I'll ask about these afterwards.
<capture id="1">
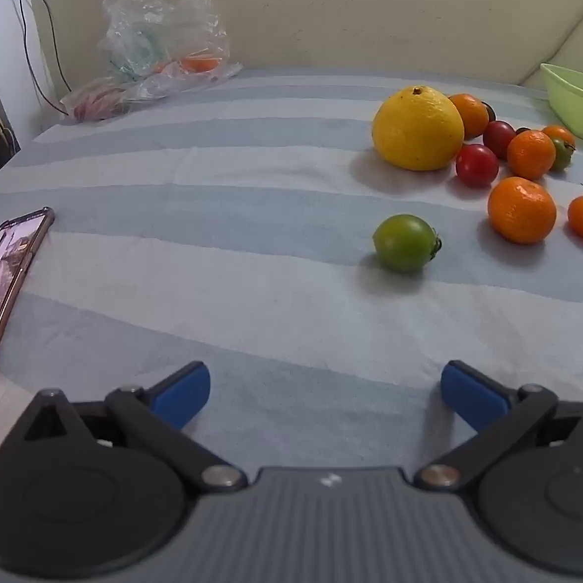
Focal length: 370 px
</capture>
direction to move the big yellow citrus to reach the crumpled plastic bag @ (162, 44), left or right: left
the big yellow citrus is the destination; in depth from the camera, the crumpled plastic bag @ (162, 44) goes closer
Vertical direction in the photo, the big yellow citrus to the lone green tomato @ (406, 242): down.
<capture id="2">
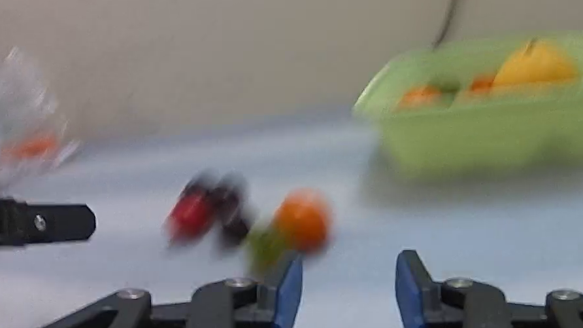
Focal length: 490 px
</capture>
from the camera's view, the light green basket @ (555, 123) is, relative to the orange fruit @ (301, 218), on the right.
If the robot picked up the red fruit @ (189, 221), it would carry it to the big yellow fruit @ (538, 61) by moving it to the right in the frame.
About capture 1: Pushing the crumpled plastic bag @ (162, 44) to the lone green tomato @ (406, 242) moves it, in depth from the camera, closer
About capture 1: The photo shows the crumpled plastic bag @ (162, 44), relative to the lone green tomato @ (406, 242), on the left.
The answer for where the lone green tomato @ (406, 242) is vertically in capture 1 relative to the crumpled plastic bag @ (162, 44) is down.
